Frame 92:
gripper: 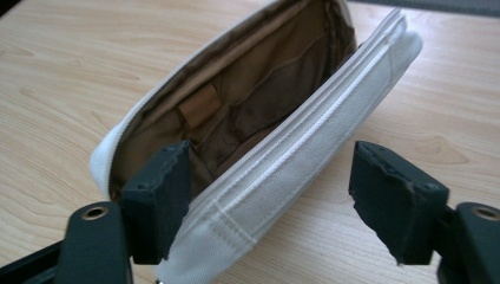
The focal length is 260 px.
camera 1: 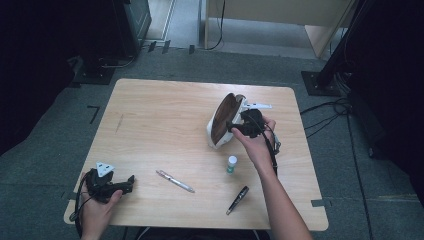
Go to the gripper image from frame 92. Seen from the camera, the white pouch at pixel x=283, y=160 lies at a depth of 10.8 centimetres.
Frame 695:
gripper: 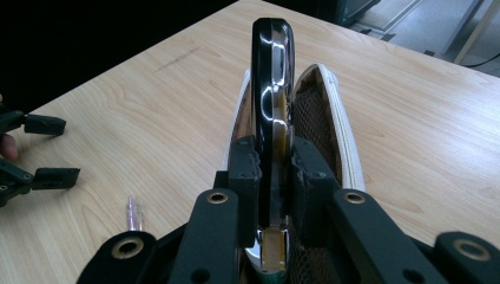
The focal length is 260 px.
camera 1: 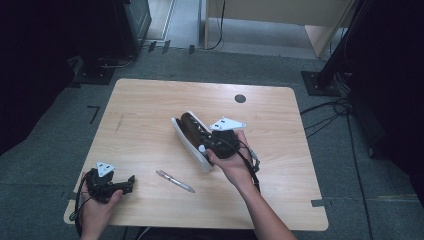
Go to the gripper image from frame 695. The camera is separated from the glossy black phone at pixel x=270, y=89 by 8.9 centimetres.
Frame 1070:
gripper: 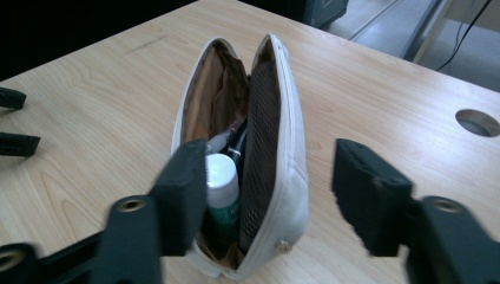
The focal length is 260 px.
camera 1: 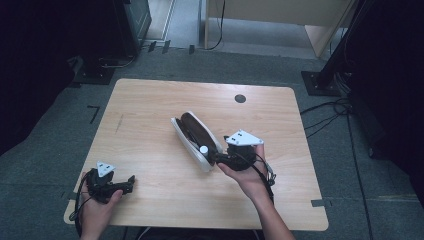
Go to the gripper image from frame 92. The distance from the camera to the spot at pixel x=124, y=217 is 6.6 centimetres.
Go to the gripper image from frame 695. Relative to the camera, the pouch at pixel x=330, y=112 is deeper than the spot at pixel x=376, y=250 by 12.2 centimetres.
